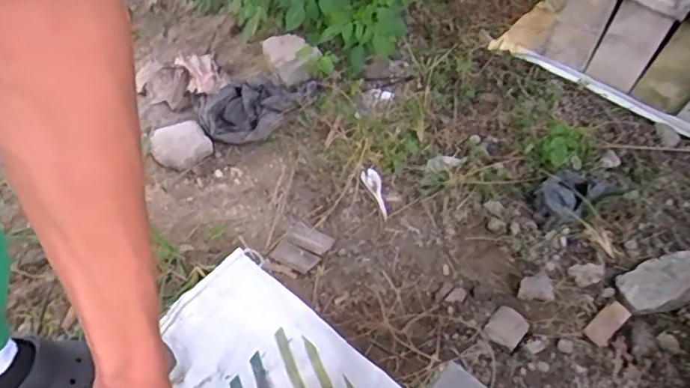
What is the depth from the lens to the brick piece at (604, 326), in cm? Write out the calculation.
Opposite edges: (622, 304), (591, 341)
Real size across the line of sight ≈ 7.3 cm
Size in pixels = sqrt((622 - 591)^2 + (341 - 304)^2) = 48 px
Focal length ≈ 550 px
Distance = focal length * real size / size in pixels = 550 * 7.3 / 48 = 83.6 cm
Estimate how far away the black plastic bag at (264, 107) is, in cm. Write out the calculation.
Opposite edges: (194, 111), (321, 86)
Real size across the line of sight ≈ 25.6 cm
Size in pixels = sqrt((321 - 194)^2 + (111 - 86)^2) = 129 px
Distance = focal length * real size / size in pixels = 550 * 25.6 / 129 = 109.1 cm
